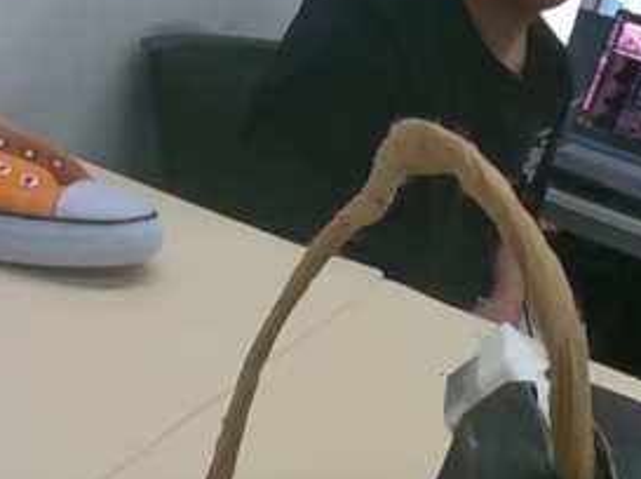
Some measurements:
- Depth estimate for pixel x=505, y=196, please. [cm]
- Roughly 8.6cm from the viewpoint.
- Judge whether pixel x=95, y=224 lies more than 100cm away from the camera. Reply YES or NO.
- NO.
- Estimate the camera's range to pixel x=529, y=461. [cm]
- Maybe 7.0cm.
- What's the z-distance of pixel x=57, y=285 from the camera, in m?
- It's about 0.577m away.
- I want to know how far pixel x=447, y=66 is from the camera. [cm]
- Its depth is about 92.8cm.
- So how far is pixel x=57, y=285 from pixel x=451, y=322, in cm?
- It's about 28.8cm.
